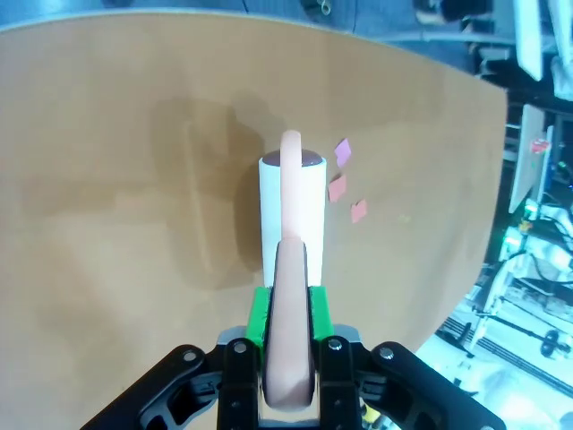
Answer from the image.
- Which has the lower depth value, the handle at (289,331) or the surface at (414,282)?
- The handle at (289,331).
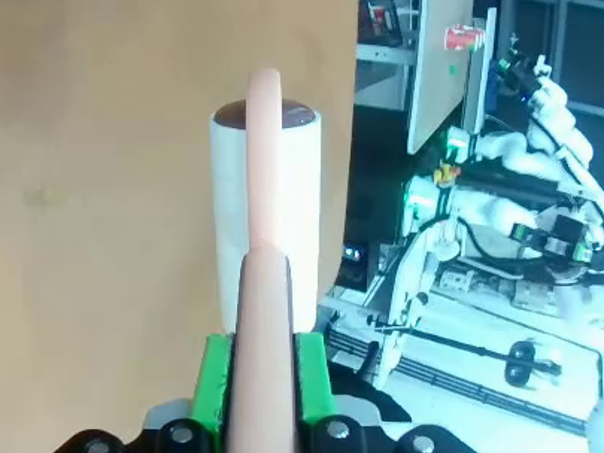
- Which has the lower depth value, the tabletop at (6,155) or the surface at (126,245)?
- The tabletop at (6,155).
